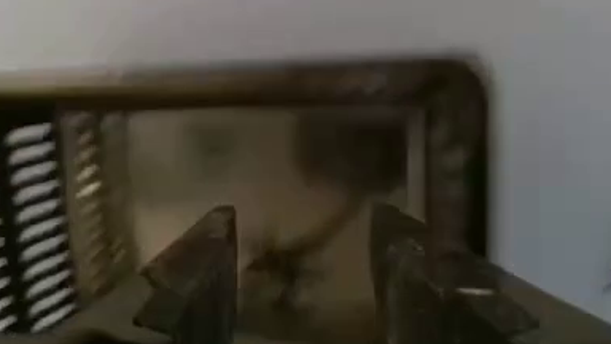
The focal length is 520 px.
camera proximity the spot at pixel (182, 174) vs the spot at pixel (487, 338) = the spot at pixel (487, 338)
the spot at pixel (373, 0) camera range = 143mm
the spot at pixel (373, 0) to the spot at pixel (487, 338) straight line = 102mm
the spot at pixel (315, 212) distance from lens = 162mm
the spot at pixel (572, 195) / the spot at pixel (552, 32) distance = 42mm
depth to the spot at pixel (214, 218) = 93mm
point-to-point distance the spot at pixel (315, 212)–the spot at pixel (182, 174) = 48mm
